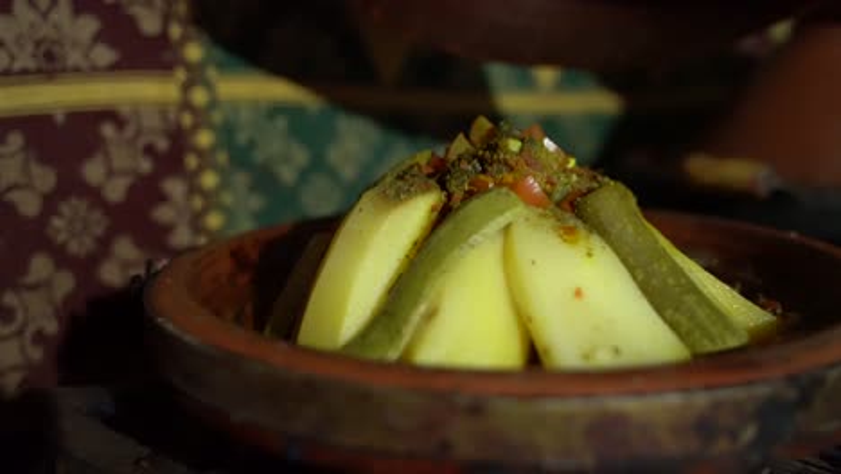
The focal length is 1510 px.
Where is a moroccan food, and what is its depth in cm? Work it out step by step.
Location: (513, 268)
Edge pixels: (329, 250), (775, 318)
Span in pixels = √((775 - 329)² + (318 - 250)²) = 451 px
Real span ≈ 16.5 cm
Depth = focal length × real span / span in pixels = 1510 × 16.5 / 451 = 55.2 cm
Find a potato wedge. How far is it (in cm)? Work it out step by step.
Location: (581, 298)
Edge pixels: (509, 227), (656, 363)
Span in pixels = √((656 - 509)² + (363 - 227)²) = 200 px
Real span ≈ 7.1 cm
Depth = focal length × real span / span in pixels = 1510 × 7.1 / 200 = 53.6 cm
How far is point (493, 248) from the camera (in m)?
0.552
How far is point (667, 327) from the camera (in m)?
0.536
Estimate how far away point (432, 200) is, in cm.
57.5
